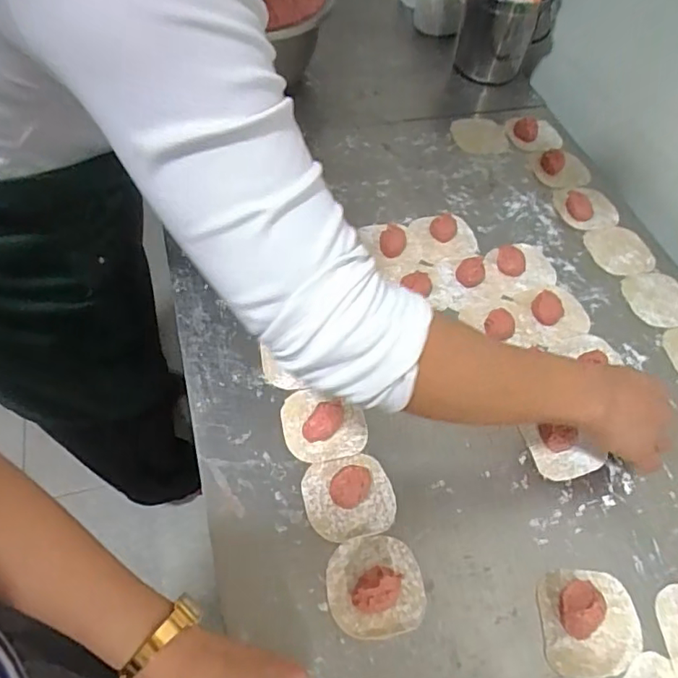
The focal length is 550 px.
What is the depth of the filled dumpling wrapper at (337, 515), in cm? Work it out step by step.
Endpoints: (304, 508), (393, 489)
Actual size ≈ 7.9 cm
Apparent size = √((393 − 304)² + (508 − 489)²) = 91 px
Distance from the camera = focal length × actual size ÷ apparent size = 550 × 7.9 ÷ 91 = 47.7 cm
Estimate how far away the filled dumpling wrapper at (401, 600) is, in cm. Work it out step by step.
Endpoints: (375, 536), (375, 640)
Actual size ≈ 8.4 cm
Apparent size = 640 − 536 = 104 px
Distance from the camera = focal length × actual size ÷ apparent size = 550 × 8.4 ÷ 104 = 44.4 cm
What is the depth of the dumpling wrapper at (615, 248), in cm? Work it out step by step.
Endpoints: (587, 251), (650, 251)
Actual size ≈ 7.9 cm
Apparent size = 650 − 587 = 63 px
Distance from the camera = focal length × actual size ÷ apparent size = 550 × 7.9 ÷ 63 = 69.0 cm
